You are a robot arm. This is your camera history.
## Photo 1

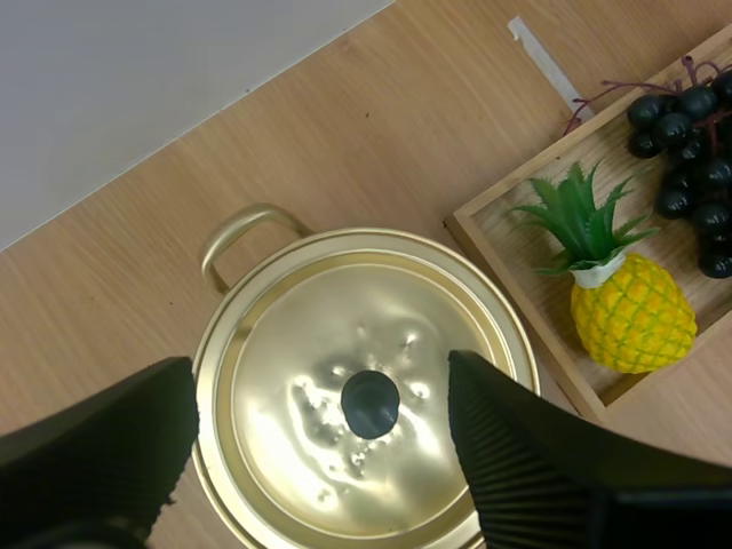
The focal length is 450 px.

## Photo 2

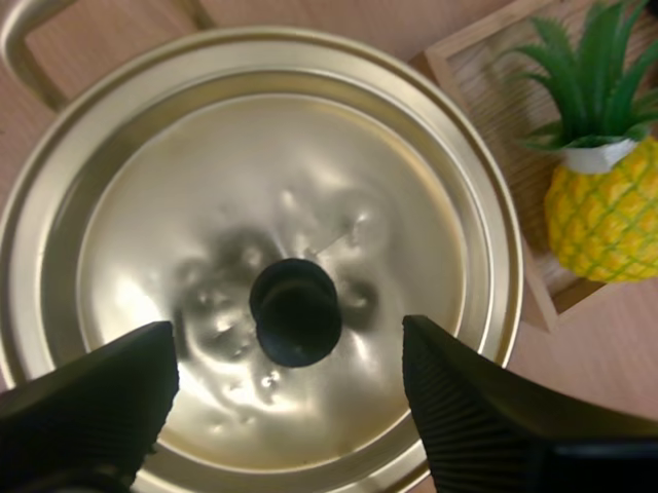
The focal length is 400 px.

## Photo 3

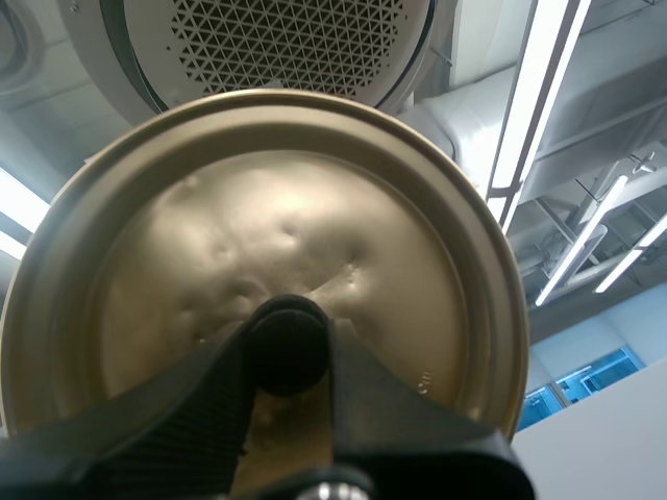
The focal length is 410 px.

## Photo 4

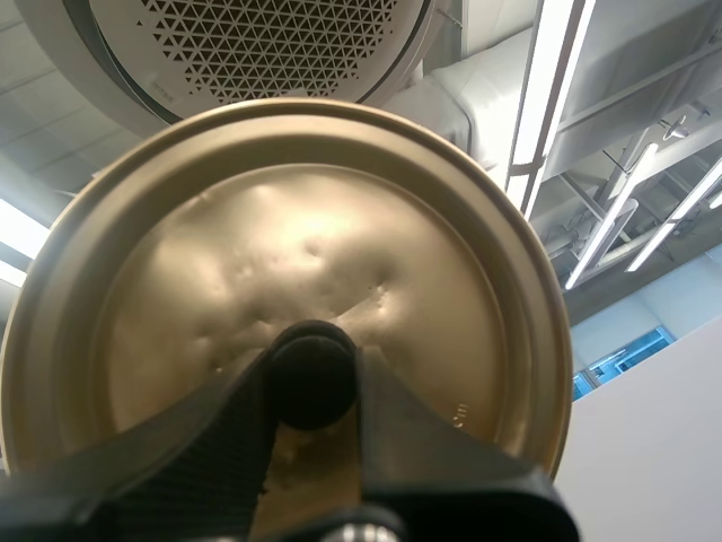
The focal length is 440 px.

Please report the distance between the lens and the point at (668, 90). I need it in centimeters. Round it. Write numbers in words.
three hundred five centimetres
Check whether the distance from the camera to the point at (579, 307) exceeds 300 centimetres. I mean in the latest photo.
yes
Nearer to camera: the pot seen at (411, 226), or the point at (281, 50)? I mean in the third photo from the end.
the point at (281, 50)
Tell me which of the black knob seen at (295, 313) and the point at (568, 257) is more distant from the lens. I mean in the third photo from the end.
the point at (568, 257)
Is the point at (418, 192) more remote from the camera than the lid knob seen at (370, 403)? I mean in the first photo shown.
yes
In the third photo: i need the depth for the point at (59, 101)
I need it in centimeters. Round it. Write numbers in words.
one hundred fifty-five centimetres
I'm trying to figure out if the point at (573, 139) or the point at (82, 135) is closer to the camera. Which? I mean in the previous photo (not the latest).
the point at (82, 135)
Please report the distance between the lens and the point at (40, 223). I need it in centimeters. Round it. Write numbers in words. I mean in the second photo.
eleven centimetres
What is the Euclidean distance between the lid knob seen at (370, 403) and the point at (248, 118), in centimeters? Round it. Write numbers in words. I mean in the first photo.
twenty-one centimetres
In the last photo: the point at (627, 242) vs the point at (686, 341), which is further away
the point at (627, 242)
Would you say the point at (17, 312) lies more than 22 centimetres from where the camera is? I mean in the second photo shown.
no
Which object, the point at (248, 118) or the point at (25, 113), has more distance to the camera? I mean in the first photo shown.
the point at (248, 118)
